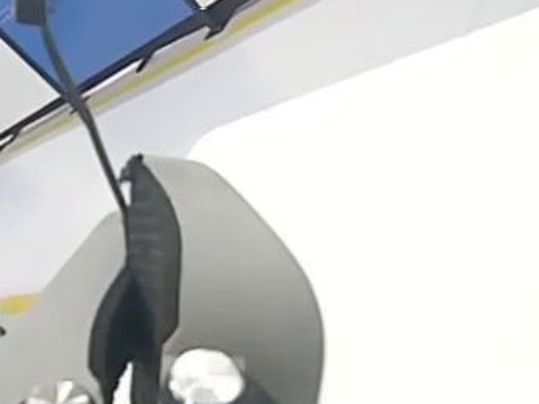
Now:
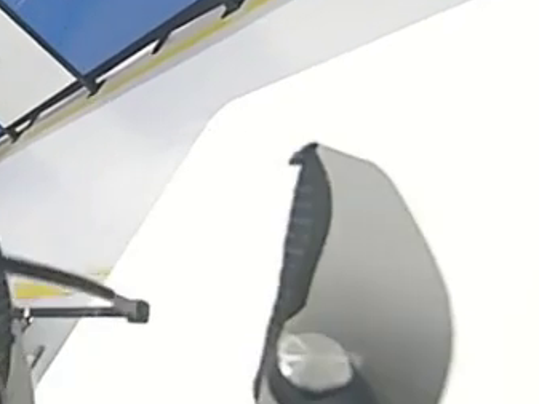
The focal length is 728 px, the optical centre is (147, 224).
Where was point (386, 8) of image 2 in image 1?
[365, 35]
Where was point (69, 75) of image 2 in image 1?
[52, 91]
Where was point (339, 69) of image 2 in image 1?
[319, 102]
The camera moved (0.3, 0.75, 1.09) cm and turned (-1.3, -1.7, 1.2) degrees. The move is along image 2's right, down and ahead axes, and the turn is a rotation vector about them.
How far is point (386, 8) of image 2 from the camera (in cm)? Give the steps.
Same point in image 1: (365, 35)
Lens distortion: small
Corrected for the turn = (365, 35) rotated by (1.3, 1.7, -1.2) degrees = (386, 11)
Disparity in y = 11 − 8 = 3 px, too small to triangulate
Depth ≈ 208.8 cm
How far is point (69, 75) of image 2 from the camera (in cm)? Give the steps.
Same point in image 1: (52, 91)
Lens distortion: small
Corrected for the turn = (52, 91) rotated by (1.3, 1.7, -1.2) degrees = (71, 76)
Disparity in x = 71 − 69 = 2 px, too small to triangulate
Depth ≈ 409.0 cm
